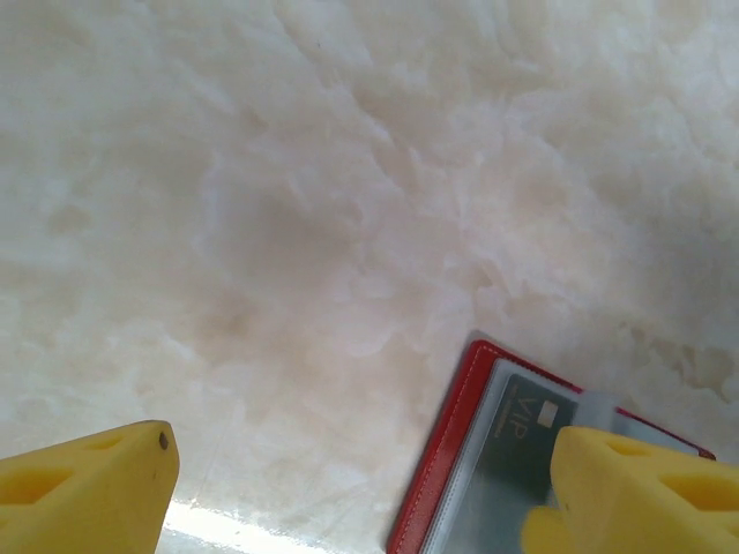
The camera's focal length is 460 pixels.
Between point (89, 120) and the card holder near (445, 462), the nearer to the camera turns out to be point (89, 120).
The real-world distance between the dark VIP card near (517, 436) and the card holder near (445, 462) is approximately 4 cm.
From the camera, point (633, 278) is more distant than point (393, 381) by 4 cm.
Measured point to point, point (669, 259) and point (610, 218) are 4 cm apart.
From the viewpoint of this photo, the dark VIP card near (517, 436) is 20 cm away.
